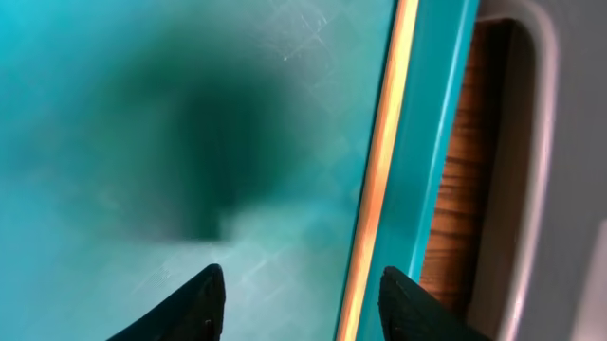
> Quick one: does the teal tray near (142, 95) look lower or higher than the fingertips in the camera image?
higher
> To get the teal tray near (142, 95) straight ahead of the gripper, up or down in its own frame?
up
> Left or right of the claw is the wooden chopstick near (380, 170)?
right
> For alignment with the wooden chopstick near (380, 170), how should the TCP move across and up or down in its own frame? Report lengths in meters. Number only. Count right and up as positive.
0.029, 0.024
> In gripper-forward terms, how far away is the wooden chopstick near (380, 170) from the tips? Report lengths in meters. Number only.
0.030
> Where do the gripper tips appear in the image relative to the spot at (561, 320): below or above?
above
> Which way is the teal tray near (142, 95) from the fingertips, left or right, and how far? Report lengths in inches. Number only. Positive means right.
-2.0
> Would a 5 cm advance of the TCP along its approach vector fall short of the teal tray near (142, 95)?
no
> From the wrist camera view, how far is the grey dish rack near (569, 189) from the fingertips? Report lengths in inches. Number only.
3.1
